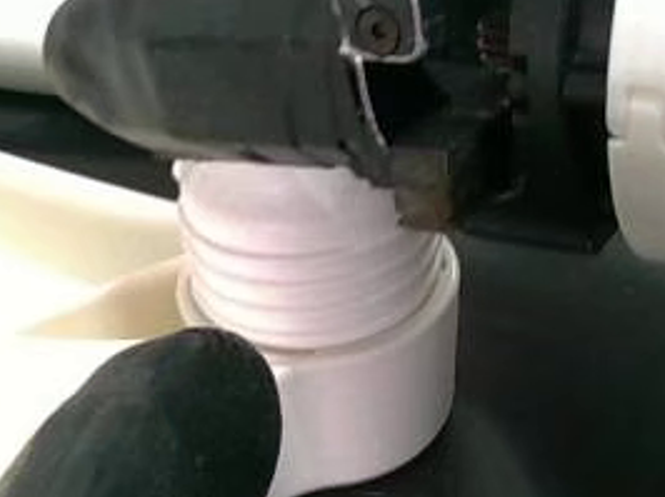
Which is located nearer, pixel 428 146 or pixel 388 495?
pixel 428 146

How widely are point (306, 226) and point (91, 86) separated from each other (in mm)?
39

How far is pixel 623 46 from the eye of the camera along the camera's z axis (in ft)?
0.368

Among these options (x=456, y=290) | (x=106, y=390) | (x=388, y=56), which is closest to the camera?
(x=106, y=390)

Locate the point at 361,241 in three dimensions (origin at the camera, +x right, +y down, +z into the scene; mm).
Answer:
(5, -1, 174)

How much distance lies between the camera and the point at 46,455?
0.072 meters

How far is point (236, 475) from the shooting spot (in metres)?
0.089

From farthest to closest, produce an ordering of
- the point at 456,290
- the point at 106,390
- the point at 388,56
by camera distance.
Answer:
1. the point at 456,290
2. the point at 388,56
3. the point at 106,390

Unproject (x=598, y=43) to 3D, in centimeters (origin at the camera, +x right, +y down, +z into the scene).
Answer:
(3.1, -2.4, 11.7)

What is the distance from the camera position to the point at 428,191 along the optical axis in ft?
0.411

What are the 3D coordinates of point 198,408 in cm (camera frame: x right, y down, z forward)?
(-1.1, 1.3, 8.3)

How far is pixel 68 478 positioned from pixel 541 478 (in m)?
0.154

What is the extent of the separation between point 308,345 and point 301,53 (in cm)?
7.4

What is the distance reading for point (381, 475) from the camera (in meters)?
0.214

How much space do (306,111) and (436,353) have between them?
85 millimetres

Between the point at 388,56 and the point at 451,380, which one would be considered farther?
the point at 451,380

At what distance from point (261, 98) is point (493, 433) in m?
0.116

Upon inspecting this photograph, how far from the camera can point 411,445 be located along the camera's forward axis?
0.682ft

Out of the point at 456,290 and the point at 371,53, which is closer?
the point at 371,53

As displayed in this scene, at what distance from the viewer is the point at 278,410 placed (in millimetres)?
104

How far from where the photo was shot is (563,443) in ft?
0.702

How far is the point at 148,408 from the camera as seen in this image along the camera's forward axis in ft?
0.255

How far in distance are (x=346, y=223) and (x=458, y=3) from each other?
59 millimetres
